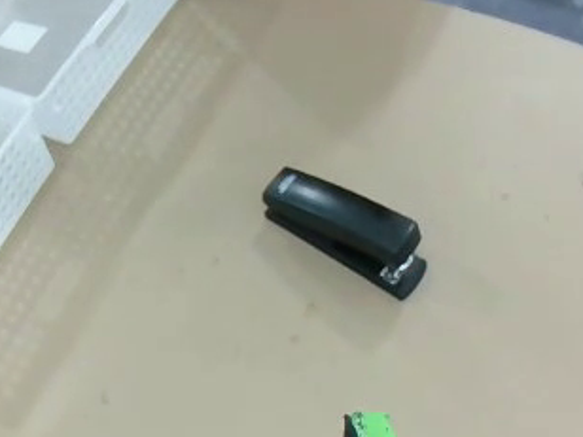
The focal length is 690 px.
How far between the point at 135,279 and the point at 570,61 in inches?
15.62

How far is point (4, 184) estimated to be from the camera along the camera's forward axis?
0.484 metres

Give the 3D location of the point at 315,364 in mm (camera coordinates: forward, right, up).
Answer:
(440, 16, -94)

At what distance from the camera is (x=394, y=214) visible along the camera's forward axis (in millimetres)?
427

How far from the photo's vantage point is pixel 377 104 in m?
0.539

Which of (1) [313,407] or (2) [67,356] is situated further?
(2) [67,356]

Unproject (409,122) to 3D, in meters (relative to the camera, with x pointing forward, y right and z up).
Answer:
(0.529, 0.093, 0.075)

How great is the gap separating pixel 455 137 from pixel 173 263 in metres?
0.233

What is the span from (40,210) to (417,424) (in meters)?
0.331

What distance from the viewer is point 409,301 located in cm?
45.5

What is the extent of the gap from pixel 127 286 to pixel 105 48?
0.205 m

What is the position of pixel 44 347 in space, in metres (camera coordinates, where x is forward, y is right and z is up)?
(0.465, -0.176, -0.091)

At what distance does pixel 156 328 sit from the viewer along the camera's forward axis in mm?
464

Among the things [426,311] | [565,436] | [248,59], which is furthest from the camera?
[248,59]

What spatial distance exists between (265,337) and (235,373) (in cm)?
3.2

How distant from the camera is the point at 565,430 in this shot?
40.0 cm

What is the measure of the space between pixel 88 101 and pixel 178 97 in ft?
0.252

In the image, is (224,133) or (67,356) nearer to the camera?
(67,356)

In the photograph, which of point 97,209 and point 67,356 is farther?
point 97,209

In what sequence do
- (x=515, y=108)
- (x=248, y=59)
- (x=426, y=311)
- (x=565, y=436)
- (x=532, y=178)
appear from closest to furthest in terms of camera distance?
(x=565, y=436)
(x=426, y=311)
(x=532, y=178)
(x=515, y=108)
(x=248, y=59)

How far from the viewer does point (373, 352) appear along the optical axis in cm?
44.0

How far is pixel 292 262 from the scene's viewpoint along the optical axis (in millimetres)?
480

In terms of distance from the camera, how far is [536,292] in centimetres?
44.9
